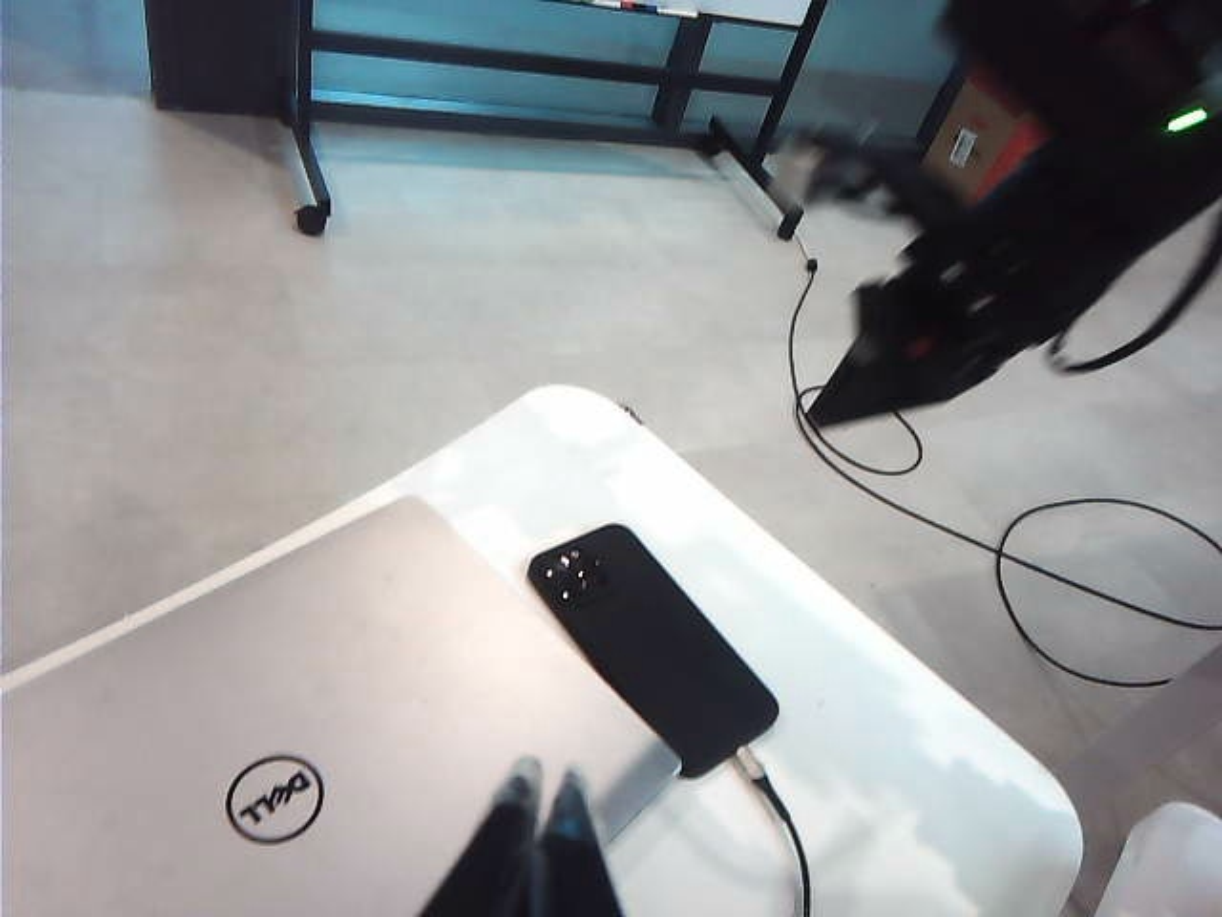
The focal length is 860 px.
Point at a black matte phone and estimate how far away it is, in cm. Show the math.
Location: (638, 629)
Edge pixels: (570, 543), (738, 748)
Size in the image = √((738 − 570)² + (748 − 543)²) = 265 px
True size ≈ 15.9 cm
Distance from the camera = focal length × true size ÷ size in the image = 860 × 15.9 ÷ 265 = 51.6 cm
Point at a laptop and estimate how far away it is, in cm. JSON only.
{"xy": [294, 746], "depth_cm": 40.4}
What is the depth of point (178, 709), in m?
0.402
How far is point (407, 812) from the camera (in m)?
0.397
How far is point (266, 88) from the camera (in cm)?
213.0
